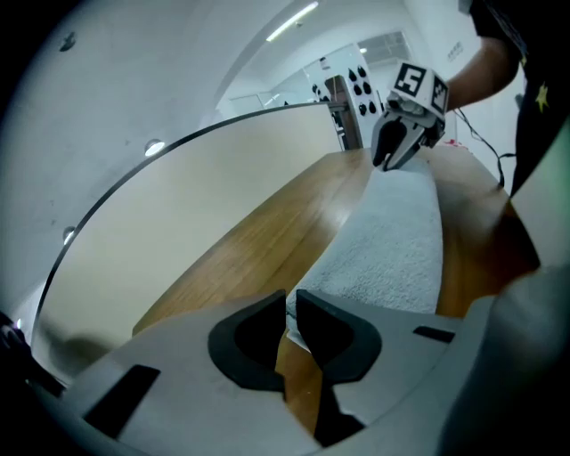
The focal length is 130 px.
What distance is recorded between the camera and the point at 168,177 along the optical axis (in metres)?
0.230

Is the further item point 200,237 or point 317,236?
point 200,237

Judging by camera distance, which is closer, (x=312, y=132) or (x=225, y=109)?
(x=312, y=132)

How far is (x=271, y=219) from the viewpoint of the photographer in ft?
1.027

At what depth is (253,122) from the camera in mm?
341

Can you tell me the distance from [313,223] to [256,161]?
27.2 cm

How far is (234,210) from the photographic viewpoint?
357 millimetres

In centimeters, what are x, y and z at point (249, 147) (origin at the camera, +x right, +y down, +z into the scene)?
(-11.4, -23.2, 35.2)

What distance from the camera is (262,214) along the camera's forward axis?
352mm

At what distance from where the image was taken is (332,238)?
0.196m

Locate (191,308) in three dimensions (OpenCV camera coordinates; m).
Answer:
(-0.172, 0.145, 0.184)

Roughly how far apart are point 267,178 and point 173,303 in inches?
16.34

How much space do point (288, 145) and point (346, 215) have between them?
0.372 m

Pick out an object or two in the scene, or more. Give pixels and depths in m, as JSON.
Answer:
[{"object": "pale curved wall", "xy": [177, 214], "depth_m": 0.257}]

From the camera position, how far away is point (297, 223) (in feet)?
0.859

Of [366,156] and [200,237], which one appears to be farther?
[366,156]

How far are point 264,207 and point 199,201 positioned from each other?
6.78 inches

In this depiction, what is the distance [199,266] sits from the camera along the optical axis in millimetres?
274
